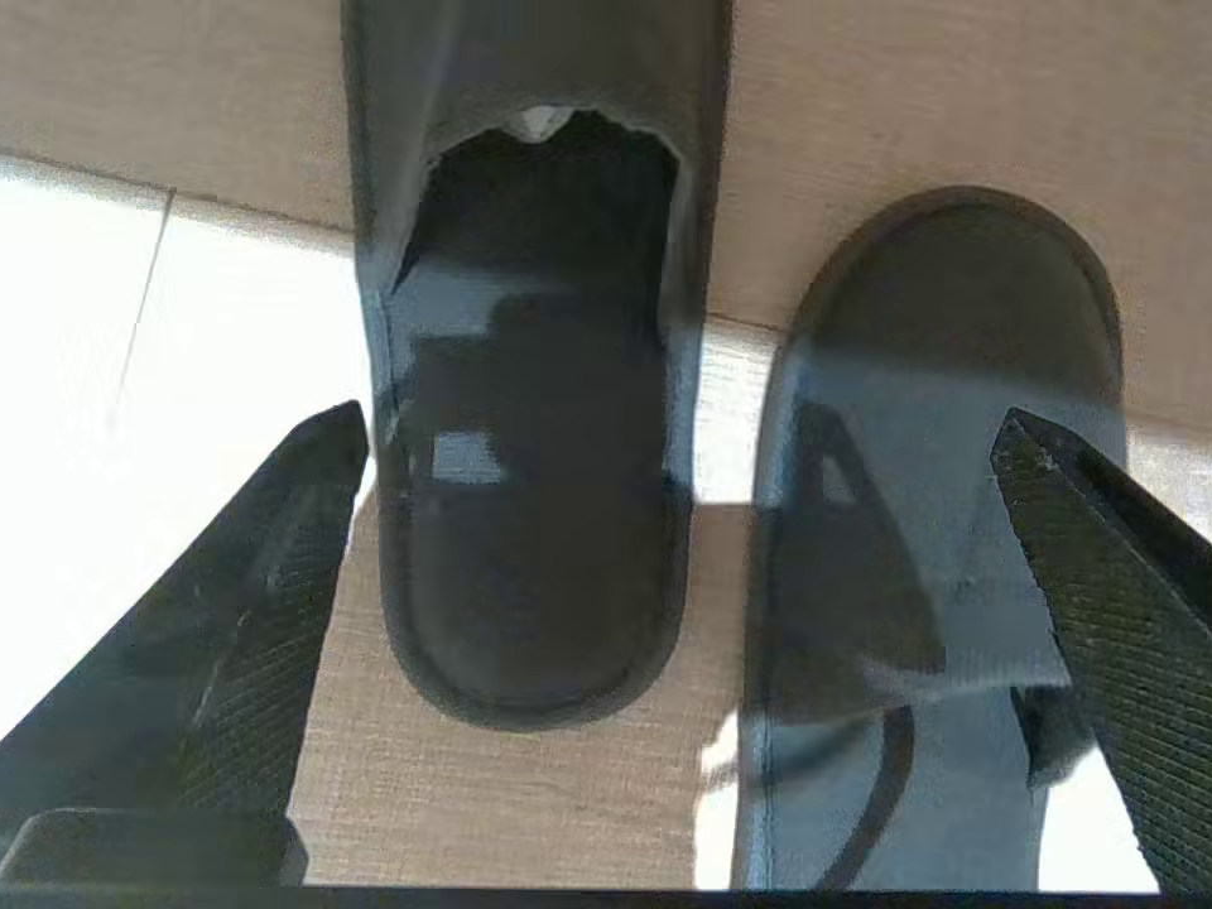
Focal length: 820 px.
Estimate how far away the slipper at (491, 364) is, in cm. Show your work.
True size ≈ 9.0 cm
Edges: (373, 364), (697, 364)
Apparent size = 697 - 373 = 324 px
Depth = focal length * true size / apparent size = 820 * 9.0 / 324 = 22.8 cm
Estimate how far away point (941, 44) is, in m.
0.261
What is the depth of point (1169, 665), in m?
0.084
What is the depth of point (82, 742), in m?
0.067
